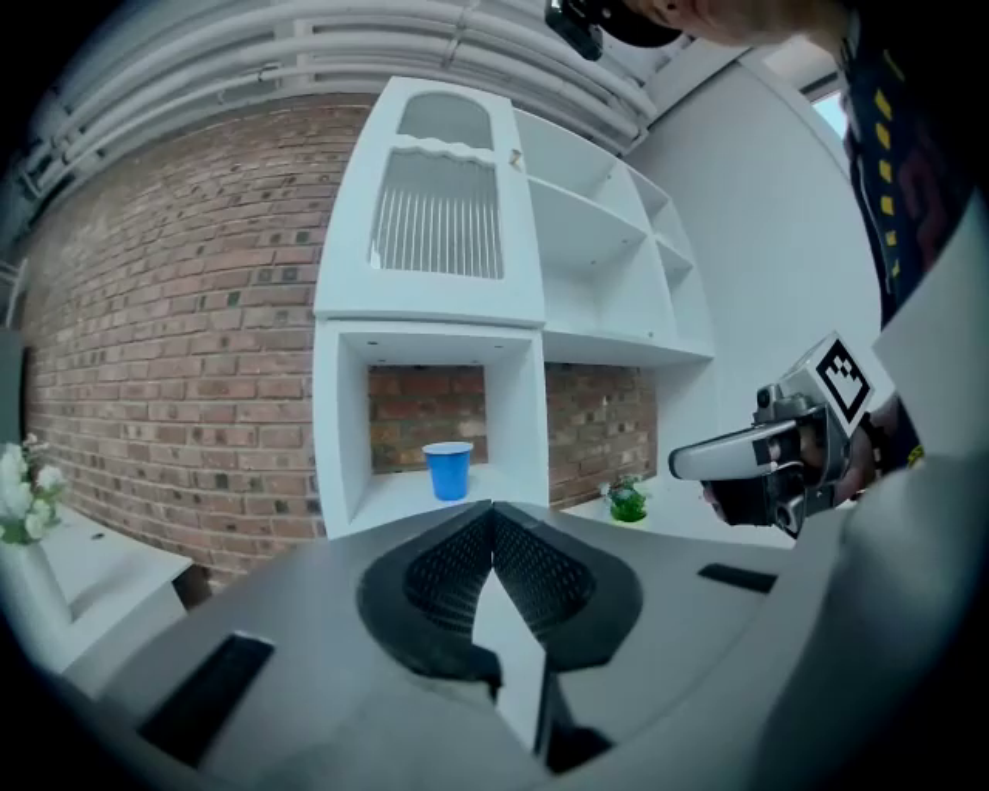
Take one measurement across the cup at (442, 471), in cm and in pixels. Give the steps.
Actual size: about 5.8 cm
Opposite edges: (428, 471), (469, 471)
Size in pixels = 469 - 428 = 41 px
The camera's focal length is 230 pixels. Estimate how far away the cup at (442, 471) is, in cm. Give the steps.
Distance from the camera = focal length * actual size / size in pixels = 230 * 5.8 / 41 = 32.5 cm
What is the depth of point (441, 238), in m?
0.288
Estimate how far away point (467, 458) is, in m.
0.336
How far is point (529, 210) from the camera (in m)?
0.329
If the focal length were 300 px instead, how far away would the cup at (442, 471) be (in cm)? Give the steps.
Distance from the camera = focal length * actual size / size in pixels = 300 * 5.8 / 41 = 42.4 cm
